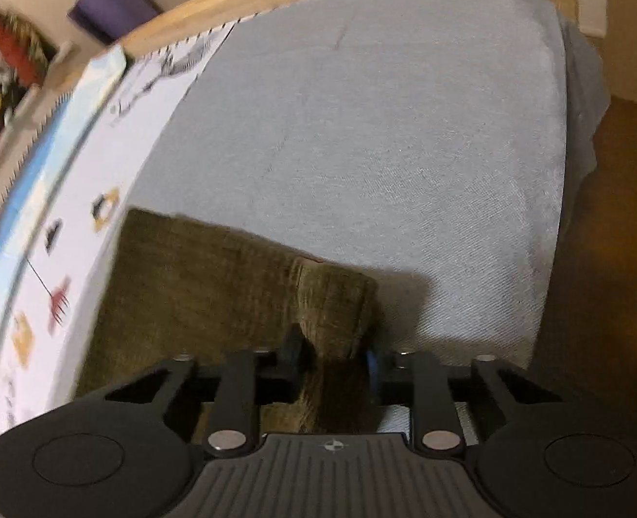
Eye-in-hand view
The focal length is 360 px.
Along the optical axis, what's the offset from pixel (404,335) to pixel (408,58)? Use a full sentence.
Along the optical axis, pixel (408,58) is offset behind pixel (404,335) by 65 mm.
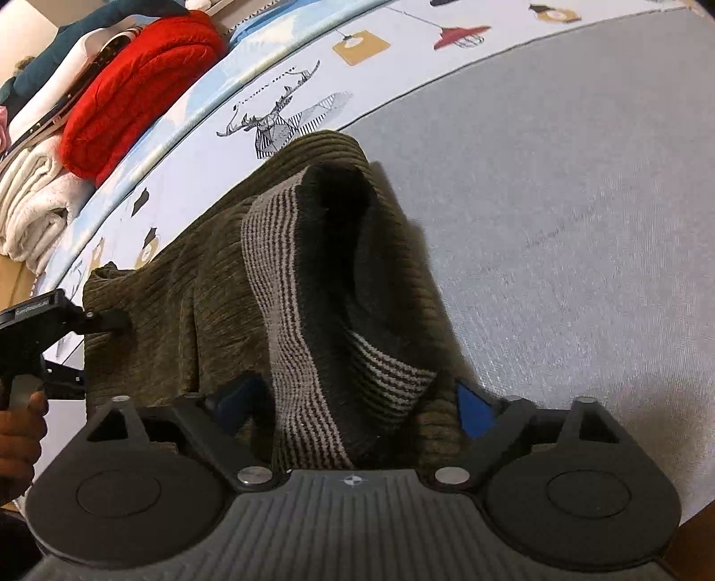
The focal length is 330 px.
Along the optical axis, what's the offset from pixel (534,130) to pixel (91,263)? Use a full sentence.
Along the optical axis, pixel (91,263) is offset behind pixel (534,130) by 358 mm.
